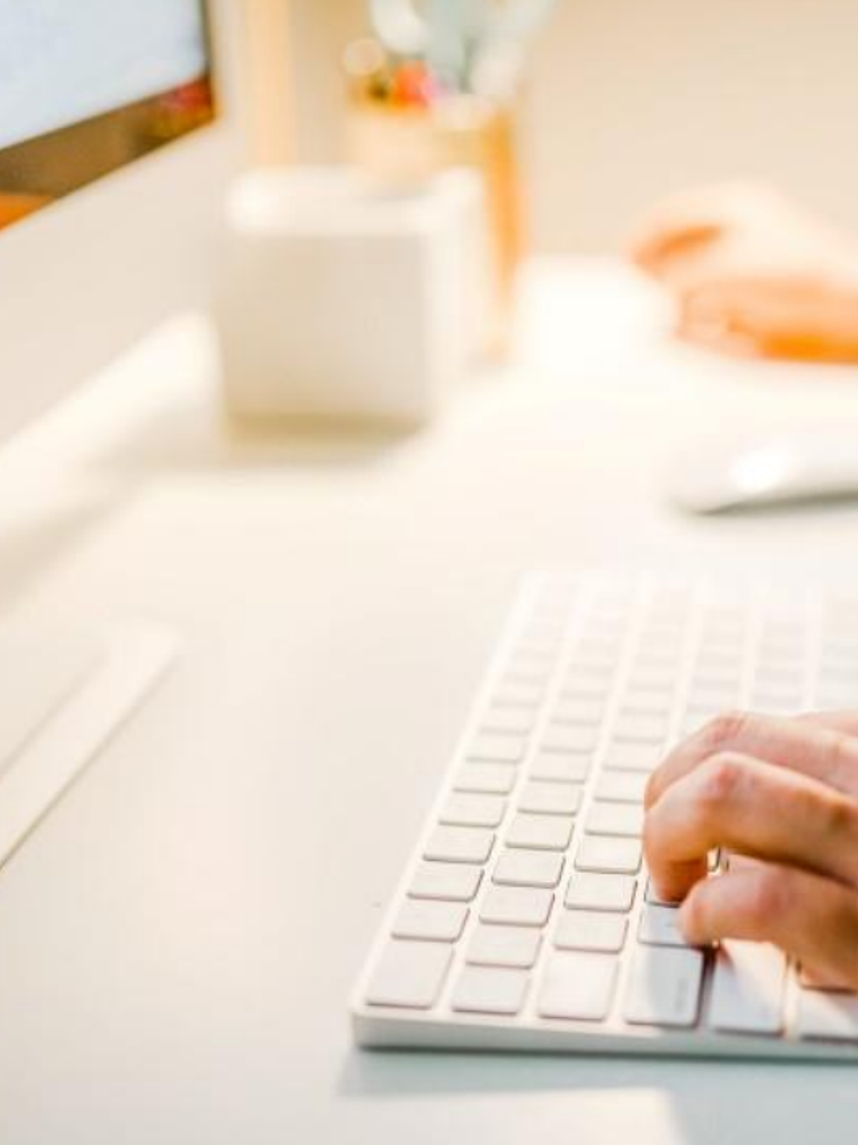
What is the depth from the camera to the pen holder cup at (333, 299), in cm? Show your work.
Edge pixels: (212, 299), (486, 299)
True span across the line of sight ≈ 14.0 cm
Apparent span = 486 - 212 = 274 px
Focal length ≈ 1720 px
Depth = focal length × true span / apparent span = 1720 × 14.0 / 274 = 87.9 cm
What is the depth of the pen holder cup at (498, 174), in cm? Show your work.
Edge pixels: (482, 103), (490, 358)
True span across the line of sight ≈ 14.8 cm
Apparent span = √((490 - 482)² + (358 - 103)²) = 255 px
Depth = focal length × true span / apparent span = 1720 × 14.8 / 255 = 99.8 cm
